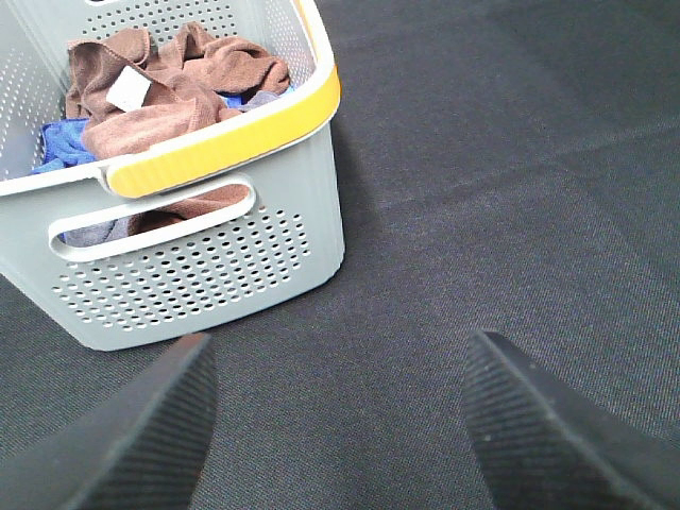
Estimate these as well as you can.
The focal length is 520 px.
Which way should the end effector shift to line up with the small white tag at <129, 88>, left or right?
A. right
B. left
B
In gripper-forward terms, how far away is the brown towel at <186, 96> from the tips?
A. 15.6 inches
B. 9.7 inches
A
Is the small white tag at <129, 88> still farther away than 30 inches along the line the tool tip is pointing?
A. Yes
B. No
B
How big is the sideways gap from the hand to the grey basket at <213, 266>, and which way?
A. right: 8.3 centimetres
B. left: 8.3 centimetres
B
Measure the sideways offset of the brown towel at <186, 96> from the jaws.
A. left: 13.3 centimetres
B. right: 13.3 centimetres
A
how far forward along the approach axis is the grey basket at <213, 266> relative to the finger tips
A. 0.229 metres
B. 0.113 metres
A
